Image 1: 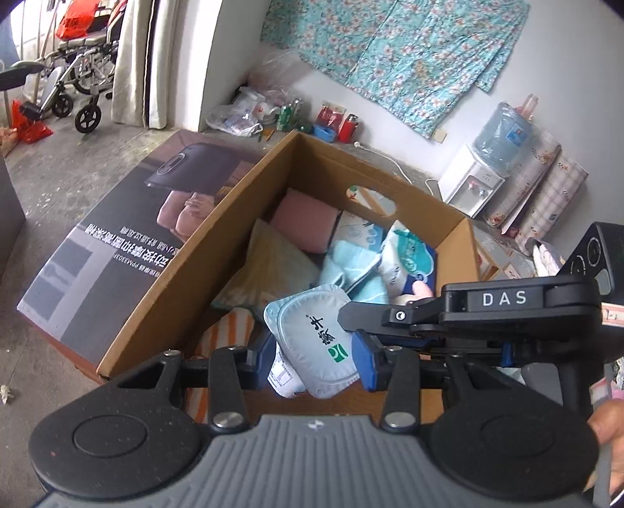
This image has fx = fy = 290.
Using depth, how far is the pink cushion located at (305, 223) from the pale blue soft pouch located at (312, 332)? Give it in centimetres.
25.7 cm
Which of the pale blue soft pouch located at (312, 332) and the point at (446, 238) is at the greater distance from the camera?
The point at (446, 238)
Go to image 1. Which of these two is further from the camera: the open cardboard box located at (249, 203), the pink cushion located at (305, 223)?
The pink cushion
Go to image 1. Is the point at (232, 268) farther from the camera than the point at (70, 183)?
No
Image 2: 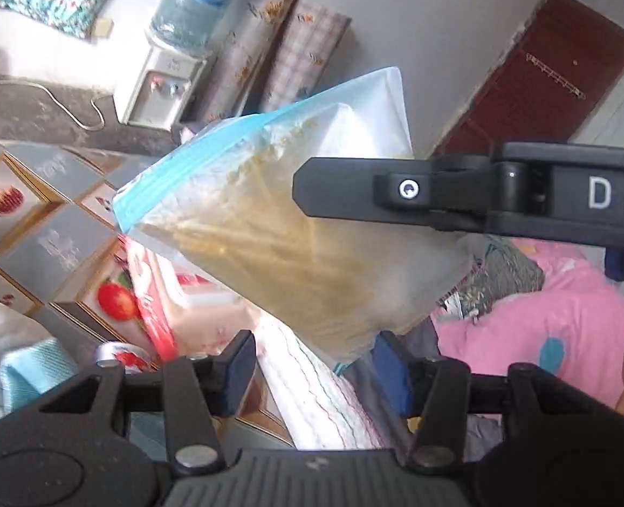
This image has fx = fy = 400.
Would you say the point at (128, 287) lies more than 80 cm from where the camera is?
No
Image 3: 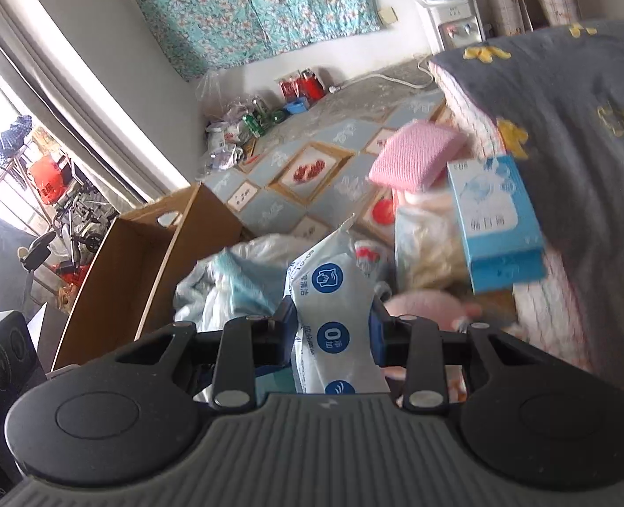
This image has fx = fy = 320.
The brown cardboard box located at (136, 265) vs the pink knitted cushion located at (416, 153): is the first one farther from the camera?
Yes
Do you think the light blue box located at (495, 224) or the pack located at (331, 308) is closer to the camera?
The pack
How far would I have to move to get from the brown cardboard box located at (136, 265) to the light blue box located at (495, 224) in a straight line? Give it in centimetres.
67.1 cm
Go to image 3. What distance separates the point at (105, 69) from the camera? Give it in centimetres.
121.4 cm
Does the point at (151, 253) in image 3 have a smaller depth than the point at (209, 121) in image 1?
Yes
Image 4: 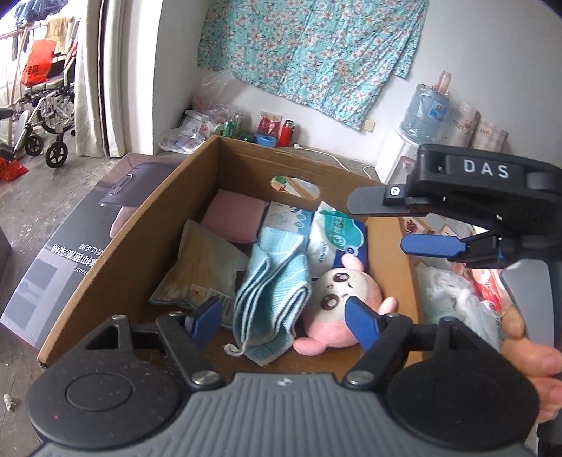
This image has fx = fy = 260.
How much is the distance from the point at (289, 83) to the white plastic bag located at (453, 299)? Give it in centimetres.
166.8 cm
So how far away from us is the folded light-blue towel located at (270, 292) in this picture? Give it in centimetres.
27.1 cm
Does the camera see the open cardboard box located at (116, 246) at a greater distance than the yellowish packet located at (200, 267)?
No
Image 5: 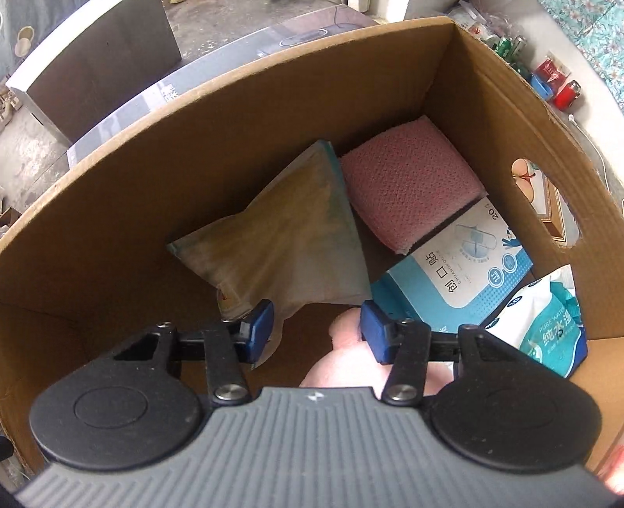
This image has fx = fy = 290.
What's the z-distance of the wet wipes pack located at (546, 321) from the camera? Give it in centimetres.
14.9 cm
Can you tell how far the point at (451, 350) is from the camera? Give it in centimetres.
7.7 cm
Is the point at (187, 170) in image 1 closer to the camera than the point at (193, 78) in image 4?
Yes
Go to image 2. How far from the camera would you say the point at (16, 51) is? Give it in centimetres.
117.7 cm
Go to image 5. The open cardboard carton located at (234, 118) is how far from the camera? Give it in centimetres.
11.5 cm
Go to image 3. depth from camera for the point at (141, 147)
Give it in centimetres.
152.8 cm
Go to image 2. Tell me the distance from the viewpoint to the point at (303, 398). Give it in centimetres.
35.6 cm
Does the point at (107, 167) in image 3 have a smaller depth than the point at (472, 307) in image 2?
No
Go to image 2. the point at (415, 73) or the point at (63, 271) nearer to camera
The point at (63, 271)
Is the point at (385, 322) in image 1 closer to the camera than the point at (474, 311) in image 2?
Yes
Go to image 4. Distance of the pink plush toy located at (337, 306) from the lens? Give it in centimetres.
26.0 cm
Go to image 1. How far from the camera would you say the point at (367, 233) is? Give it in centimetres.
42.9 cm
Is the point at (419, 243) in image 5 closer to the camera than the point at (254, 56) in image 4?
Yes
